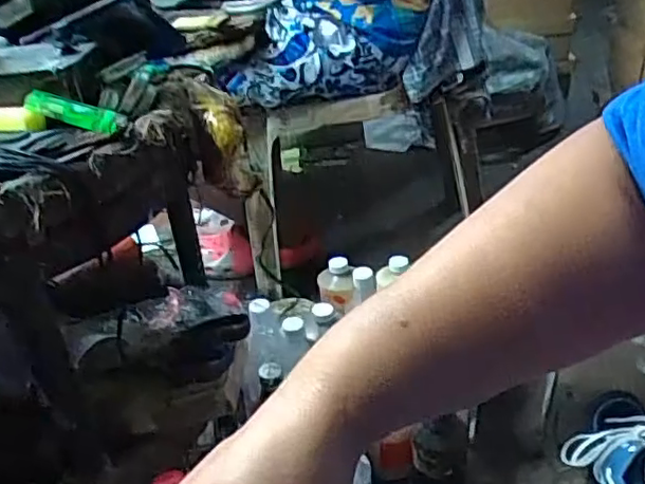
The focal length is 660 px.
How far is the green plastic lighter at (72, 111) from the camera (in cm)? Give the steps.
Edges: (24, 99), (119, 126)
True span: about 7.9 cm
Apparent span = sqrt((119 - 24)^2 + (126 - 99)^2) = 99 px
Distance from the camera = focal length * true span / apparent span = 660 * 7.9 / 99 = 52.7 cm
